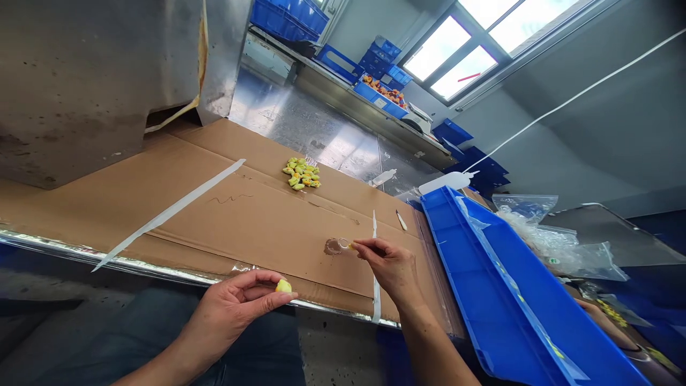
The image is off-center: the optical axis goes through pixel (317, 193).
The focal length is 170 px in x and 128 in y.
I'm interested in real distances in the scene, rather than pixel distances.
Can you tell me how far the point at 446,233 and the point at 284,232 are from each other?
515 mm

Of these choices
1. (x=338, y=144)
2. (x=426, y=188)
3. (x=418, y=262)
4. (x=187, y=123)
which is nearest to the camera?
(x=187, y=123)

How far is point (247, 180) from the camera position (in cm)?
33.8

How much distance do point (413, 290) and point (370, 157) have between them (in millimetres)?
636

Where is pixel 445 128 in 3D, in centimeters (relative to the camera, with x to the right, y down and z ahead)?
(214.6, -144.3, 280.1)

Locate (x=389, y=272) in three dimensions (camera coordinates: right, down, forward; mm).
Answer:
(98, 143, 227)

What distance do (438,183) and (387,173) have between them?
34.4 cm

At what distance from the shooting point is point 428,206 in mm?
634

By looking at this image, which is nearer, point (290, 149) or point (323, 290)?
point (323, 290)

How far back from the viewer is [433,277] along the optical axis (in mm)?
413

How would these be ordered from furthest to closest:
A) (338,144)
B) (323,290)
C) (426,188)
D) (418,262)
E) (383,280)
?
(426,188) > (338,144) > (418,262) > (323,290) > (383,280)

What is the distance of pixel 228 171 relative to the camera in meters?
0.33

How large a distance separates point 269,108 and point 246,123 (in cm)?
98.8

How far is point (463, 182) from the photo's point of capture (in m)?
0.68

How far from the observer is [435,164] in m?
1.35

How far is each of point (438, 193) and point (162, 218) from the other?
774 millimetres

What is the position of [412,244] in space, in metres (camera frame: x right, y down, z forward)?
(0.263, 0.189, 0.460)

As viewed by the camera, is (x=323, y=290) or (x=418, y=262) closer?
(x=323, y=290)

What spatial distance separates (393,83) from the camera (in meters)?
2.11

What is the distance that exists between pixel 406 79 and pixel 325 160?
2617 mm

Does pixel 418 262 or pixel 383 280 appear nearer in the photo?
pixel 383 280

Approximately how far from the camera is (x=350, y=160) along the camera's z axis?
0.63 meters

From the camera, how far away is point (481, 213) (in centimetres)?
71.0
